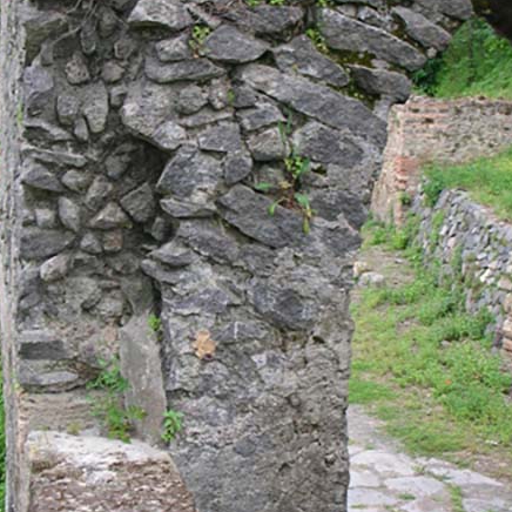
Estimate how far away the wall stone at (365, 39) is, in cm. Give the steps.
Edge pixels: (316, 23), (423, 65)
Physical span ≈ 31.7 cm
Span in pixels = √((423 - 316)² + (65 - 23)²) = 115 px
Focal length ≈ 1210 px
Depth = focal length · physical span / span in pixels = 1210 · 31.7 / 115 = 333.5 cm
